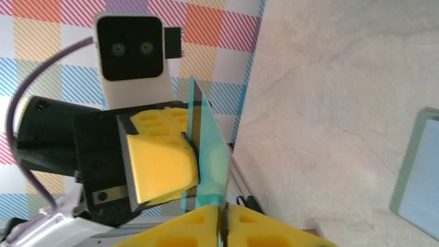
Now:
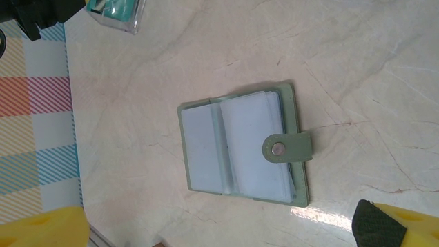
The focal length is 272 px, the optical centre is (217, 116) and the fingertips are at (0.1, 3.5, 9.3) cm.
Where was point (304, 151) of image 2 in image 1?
out of view
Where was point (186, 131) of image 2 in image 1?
[423, 147]
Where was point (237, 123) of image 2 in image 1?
out of view
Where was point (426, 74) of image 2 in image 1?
out of view
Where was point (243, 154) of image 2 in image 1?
out of view
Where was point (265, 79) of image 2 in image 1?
out of view
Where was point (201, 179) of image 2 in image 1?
[420, 212]
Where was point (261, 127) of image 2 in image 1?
out of view
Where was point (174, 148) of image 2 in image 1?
[385, 153]
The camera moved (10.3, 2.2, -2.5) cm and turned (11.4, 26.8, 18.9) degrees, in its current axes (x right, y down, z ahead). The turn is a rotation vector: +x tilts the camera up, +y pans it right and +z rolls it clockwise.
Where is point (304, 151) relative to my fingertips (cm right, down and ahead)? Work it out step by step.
In image 1: out of view, so can't triangulate
Depth ~ 20.7 cm
Right of the camera = (x - centre x) * depth / focal length = (304 - 217) * 20.7 / 272 = 6.6 cm
Down from the camera = (y - centre y) * depth / focal length = (151 - 116) * 20.7 / 272 = 2.7 cm
Offset = (right, down, depth) - fingertips = (6.6, 2.7, 20.7) - (0.1, 3.5, 9.3) = (6.5, -0.8, 11.4) cm
Between the fingers? no
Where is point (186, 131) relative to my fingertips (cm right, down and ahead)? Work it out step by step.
In image 1: (423, 147)
Lens distortion: small
Without the rotation = (423, 147) rotated by (-11.4, -26.8, -18.9) degrees = (277, 153)
Parallax in x = 277 - 186 = 91 px
Pixels from centre = 277 - 217 = 60 px
Depth = (focal length * move right - pixels from centre * move ahead) / parallax = (272 * 10.3 - 60 * (-2.5)) / 91 = (2801.6 - (-150)) / 91 = 2951.6 / 91 = 32.4 cm
Right of the camera = (x - centre x) * depth / focal length = (186 - 217) * 32.4 / 272 = -3.7 cm
Down from the camera = (y - centre y) * depth / focal length = (131 - 116) * 32.4 / 272 = 1.8 cm
Offset = (right, down, depth) - fingertips = (-3.7, 1.8, 32.4) - (0.1, 3.5, 9.3) = (-3.8, -1.7, 23.1) cm
Between the fingers? no
